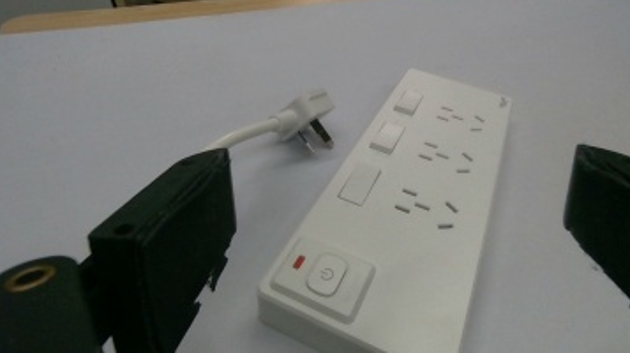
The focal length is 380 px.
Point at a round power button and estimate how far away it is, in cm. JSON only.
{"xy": [329, 274], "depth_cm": 16.3}
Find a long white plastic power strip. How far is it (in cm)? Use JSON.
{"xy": [399, 212], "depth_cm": 19.7}
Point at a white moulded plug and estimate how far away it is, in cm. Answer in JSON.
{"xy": [306, 122], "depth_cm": 24.0}
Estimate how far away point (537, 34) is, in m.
0.45
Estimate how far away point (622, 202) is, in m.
0.07
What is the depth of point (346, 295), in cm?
15.7
